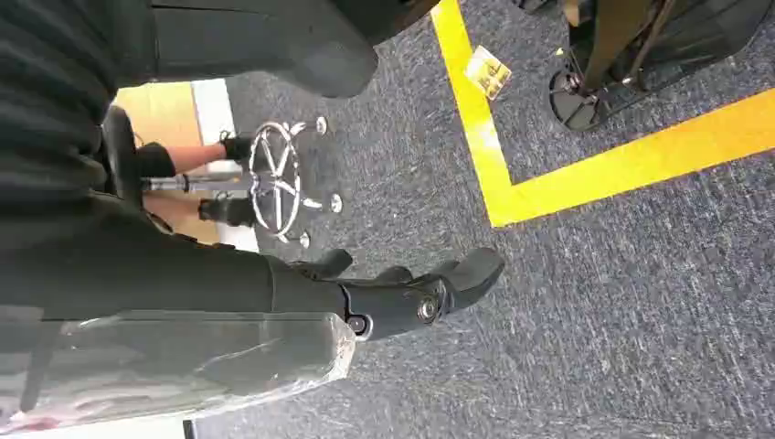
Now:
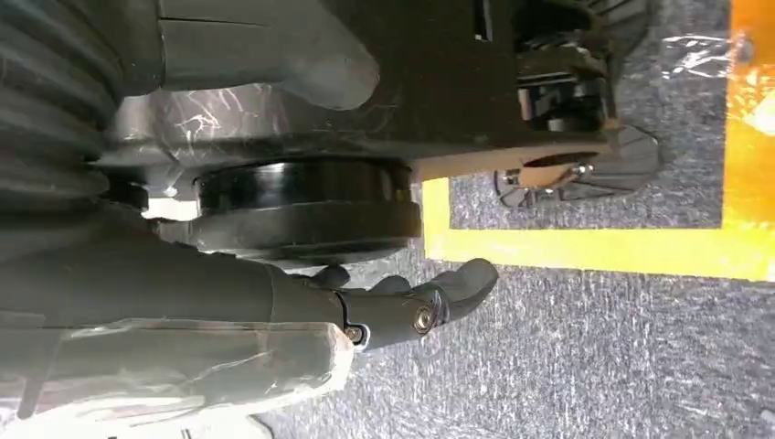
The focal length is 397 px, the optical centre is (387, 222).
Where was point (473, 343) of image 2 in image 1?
[577, 310]
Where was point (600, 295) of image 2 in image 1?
[737, 194]
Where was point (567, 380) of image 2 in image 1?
[722, 322]
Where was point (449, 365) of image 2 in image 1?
[552, 347]
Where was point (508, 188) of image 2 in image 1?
[572, 107]
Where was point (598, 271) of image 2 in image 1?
[722, 164]
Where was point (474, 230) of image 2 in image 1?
[543, 175]
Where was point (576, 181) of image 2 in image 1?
[653, 62]
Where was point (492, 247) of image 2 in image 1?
[570, 188]
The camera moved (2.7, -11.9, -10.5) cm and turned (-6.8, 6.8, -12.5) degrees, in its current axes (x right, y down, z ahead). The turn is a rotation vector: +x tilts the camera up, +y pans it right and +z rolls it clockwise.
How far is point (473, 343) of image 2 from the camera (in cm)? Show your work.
Match in image 1: (577, 310)
Lens distortion: small
Without the rotation = (577, 310) rotated by (6.8, -6.8, 12.5) degrees = (502, 290)
Shift in y = 290 - 343 = -53 px
Pixels from centre = 290 - 222 = 68 px
Depth = (focal length * move down - pixels from centre * move ahead) / shift = (397 * (-11.9) - 68 * (-10.5)) / (-53) = (-4724.3 - (-714)) / (-53) = -4010.3 / (-53) = 75.7 cm
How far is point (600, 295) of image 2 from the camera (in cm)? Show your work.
Match in image 1: (737, 194)
Lens distortion: small
Without the rotation = (737, 194) rotated by (6.8, -6.8, 12.5) degrees = (665, 217)
Shift in y = 217 - 295 = -78 px
Pixels from centre = 217 - 222 = -5 px
Depth = (focal length * move down - pixels from centre * move ahead) / shift = (397 * (-11.9) - (-5) * (-10.5)) / (-78) = (-4724.3 - 52.5) / (-78) = -4776.8 / (-78) = 61.2 cm
